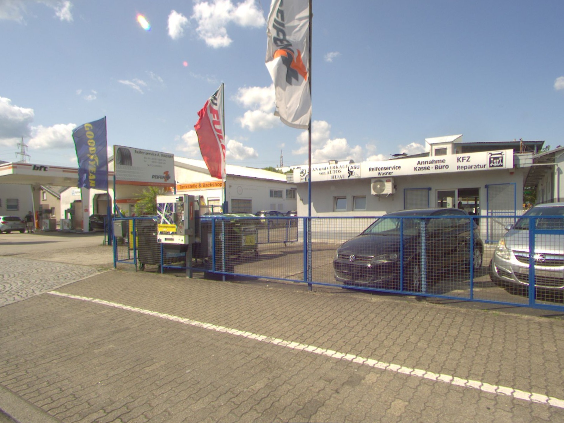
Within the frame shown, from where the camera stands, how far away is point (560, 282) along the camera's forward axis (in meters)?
4.80

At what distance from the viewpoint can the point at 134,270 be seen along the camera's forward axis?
9.41 meters

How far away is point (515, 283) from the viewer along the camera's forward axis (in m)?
5.12

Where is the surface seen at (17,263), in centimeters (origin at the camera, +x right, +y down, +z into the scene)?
(-778, 149, 1072)

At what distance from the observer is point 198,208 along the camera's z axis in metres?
7.86

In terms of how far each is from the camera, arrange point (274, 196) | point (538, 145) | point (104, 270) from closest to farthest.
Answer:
1. point (104, 270)
2. point (274, 196)
3. point (538, 145)

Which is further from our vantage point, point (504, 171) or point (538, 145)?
point (538, 145)

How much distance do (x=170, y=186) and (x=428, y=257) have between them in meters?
8.39

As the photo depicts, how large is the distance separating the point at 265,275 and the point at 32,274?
5.74 metres

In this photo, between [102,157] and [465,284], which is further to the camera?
[102,157]

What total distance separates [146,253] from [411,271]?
643cm

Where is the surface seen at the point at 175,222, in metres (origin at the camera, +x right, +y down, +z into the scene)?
(-2.29, 0.22, 7.66)

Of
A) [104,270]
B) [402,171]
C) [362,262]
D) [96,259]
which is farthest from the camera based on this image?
[402,171]

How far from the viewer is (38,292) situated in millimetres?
6902

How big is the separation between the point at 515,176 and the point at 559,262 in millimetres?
8782

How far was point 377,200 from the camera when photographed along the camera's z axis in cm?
1494

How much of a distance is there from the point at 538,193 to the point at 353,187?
49779 mm

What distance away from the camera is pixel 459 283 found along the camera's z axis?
6.37 m

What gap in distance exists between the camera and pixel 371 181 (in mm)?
15086

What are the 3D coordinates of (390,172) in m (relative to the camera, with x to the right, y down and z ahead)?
(4.42, -1.50, 13.84)

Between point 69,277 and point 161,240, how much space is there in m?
2.52

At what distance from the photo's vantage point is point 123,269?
30.3ft

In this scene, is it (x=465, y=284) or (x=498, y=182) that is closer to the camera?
(x=465, y=284)
